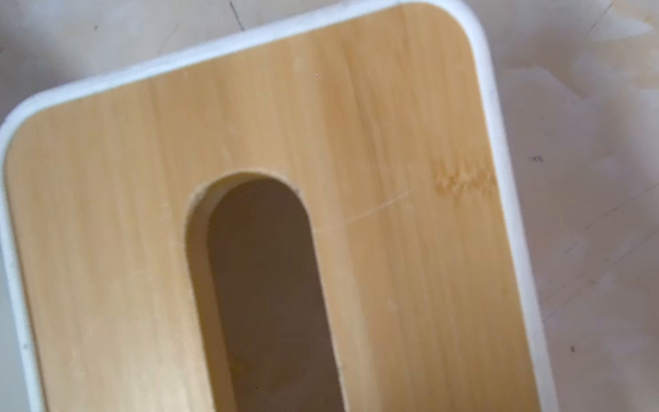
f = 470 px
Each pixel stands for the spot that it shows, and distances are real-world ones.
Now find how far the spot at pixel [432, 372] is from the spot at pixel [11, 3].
21.3 cm
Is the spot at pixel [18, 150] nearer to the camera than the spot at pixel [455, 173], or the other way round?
the spot at pixel [455, 173]
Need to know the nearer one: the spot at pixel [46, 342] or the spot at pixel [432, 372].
the spot at pixel [432, 372]
